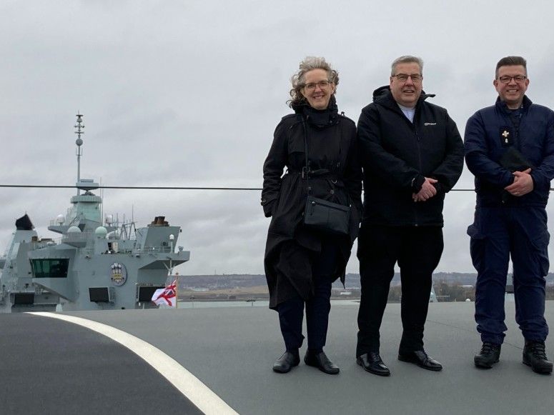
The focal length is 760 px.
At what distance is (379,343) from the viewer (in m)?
3.24

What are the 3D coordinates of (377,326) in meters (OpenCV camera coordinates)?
(0.42, 0.50, 3.25)

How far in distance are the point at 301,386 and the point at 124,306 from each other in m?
28.8

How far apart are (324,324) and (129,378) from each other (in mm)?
828

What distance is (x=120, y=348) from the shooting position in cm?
338

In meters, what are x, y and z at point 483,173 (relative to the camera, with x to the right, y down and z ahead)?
(0.88, -0.14, 3.26)

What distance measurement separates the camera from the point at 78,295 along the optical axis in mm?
32238

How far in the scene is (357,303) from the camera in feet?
21.3

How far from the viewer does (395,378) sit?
3.02 m

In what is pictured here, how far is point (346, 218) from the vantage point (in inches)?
121

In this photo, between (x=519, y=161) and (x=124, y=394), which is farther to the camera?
(x=519, y=161)

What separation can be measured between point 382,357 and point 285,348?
1.44 feet

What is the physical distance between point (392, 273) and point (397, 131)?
2.00 feet

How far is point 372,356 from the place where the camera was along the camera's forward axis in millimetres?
3122

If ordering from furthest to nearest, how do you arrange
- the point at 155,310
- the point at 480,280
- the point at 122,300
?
the point at 122,300 > the point at 155,310 > the point at 480,280

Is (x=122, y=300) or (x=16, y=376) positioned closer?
(x=16, y=376)

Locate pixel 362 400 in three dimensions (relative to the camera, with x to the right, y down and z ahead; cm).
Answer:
(30, 68, 268)

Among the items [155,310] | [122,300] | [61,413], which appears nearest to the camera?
[61,413]

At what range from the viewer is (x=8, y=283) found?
1422 inches

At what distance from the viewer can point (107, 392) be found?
8.66ft

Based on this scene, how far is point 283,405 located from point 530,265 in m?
1.35

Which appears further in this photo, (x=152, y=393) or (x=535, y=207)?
(x=535, y=207)

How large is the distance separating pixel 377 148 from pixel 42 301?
34032mm
